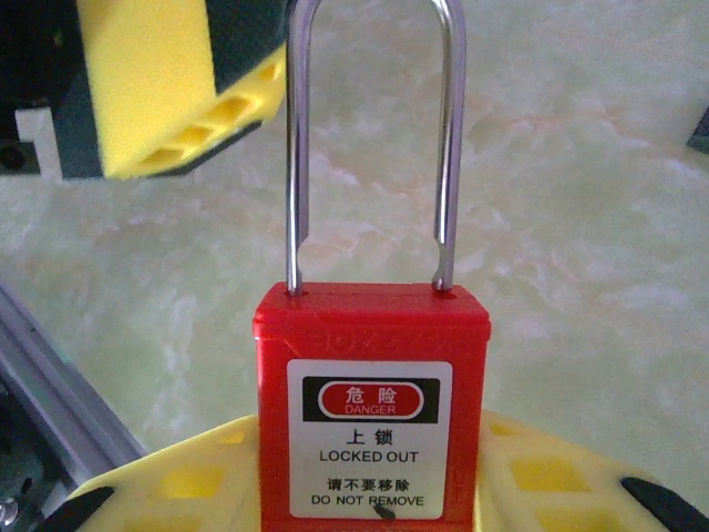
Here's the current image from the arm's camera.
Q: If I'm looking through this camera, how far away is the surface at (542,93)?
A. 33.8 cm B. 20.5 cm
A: B.
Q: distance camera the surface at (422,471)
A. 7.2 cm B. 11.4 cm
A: A.
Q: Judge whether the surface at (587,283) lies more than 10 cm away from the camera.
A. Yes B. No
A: A.
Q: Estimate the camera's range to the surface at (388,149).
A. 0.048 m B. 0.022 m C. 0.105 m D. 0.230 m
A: D.
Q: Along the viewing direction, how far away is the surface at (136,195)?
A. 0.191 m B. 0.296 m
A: B.
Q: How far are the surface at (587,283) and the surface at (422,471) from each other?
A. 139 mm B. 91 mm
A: A.
